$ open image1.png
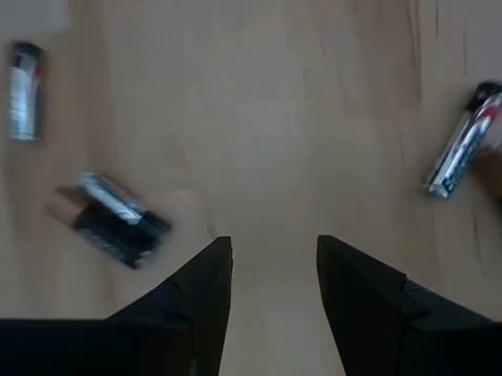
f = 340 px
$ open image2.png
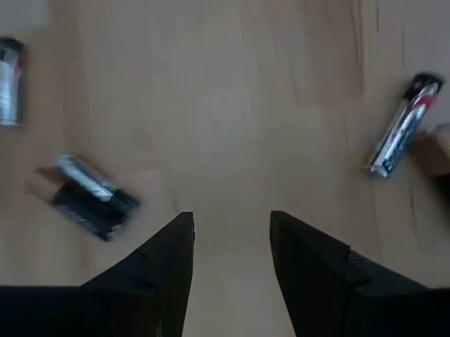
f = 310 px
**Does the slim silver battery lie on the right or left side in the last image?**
right

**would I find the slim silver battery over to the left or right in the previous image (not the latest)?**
right

